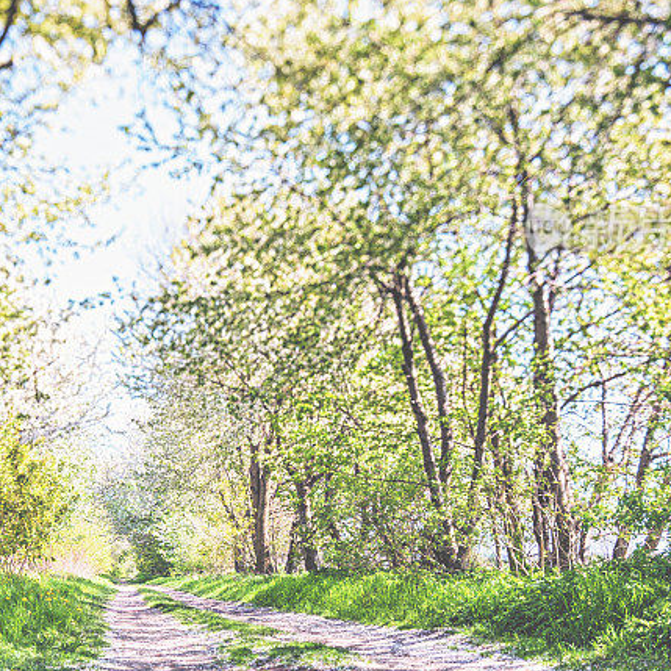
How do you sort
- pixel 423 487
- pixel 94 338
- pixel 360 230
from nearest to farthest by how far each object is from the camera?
pixel 360 230, pixel 423 487, pixel 94 338

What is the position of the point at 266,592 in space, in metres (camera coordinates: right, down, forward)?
(-2.04, 7.22, 25.04)

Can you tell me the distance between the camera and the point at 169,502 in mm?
44352

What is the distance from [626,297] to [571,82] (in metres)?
10.4

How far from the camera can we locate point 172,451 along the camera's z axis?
40072mm

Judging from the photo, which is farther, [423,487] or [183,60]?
[423,487]

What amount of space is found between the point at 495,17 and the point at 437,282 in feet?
36.8

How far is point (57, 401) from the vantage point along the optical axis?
32947 mm

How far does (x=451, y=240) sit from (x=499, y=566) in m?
8.26

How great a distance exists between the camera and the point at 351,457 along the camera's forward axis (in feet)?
70.3

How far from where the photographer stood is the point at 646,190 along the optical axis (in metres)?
11.6

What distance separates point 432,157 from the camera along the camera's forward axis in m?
9.37

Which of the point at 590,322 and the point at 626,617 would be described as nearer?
the point at 626,617

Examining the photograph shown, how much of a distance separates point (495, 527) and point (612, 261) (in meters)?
5.99

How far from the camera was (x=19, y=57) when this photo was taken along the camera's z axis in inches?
438

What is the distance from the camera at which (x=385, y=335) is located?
18.2 metres

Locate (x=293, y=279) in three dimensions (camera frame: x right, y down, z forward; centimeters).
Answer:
(-90, -120, 1758)

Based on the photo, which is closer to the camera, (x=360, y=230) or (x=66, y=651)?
(x=360, y=230)

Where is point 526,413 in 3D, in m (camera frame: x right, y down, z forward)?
(3.65, 1.45, 17.11)

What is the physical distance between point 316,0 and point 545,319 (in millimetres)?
10126

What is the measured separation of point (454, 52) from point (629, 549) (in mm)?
11199

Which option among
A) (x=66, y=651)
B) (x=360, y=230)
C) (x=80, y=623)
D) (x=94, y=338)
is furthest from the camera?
(x=94, y=338)

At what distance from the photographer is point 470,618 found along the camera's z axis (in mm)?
13765
